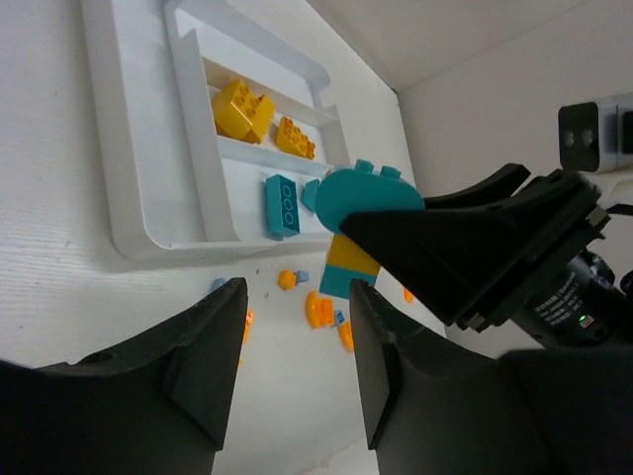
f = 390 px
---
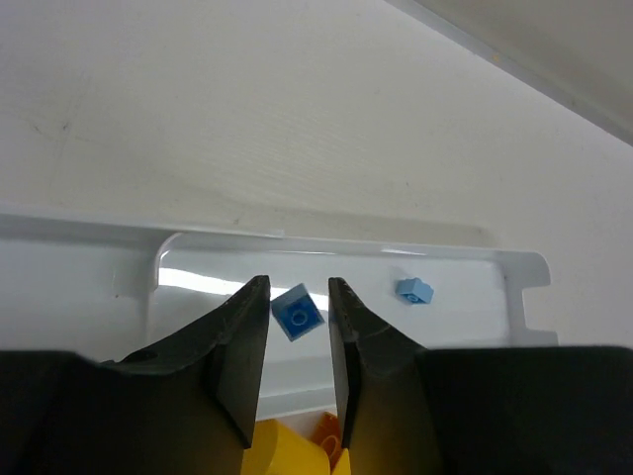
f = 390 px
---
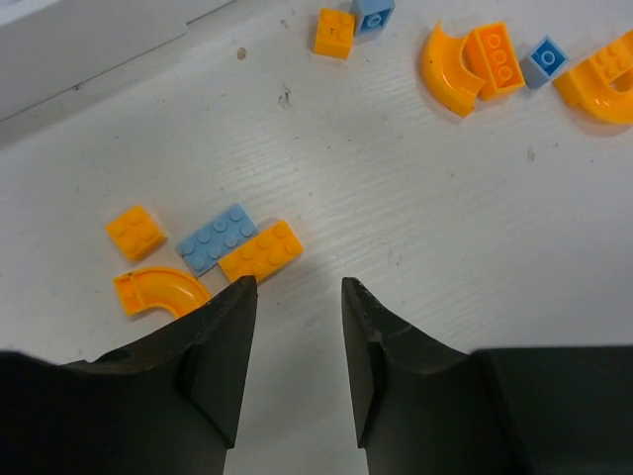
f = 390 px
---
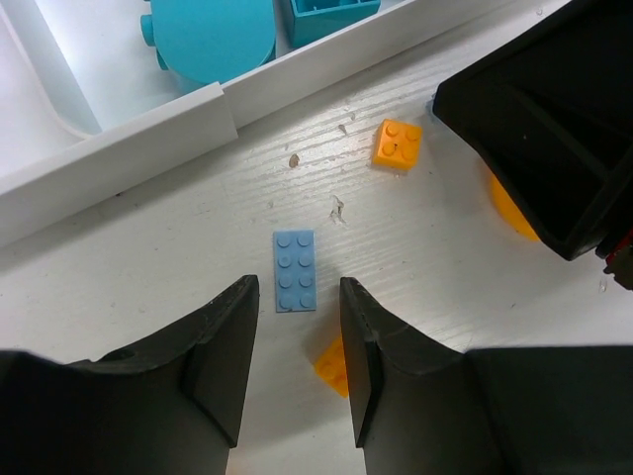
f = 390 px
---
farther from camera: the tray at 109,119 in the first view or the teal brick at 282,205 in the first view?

the teal brick

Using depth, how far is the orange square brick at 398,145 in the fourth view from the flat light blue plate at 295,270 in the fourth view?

2.5 in

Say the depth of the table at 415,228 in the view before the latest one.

6.9 in

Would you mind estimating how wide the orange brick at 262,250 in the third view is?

0.7 in

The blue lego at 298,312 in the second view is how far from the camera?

5.9 in

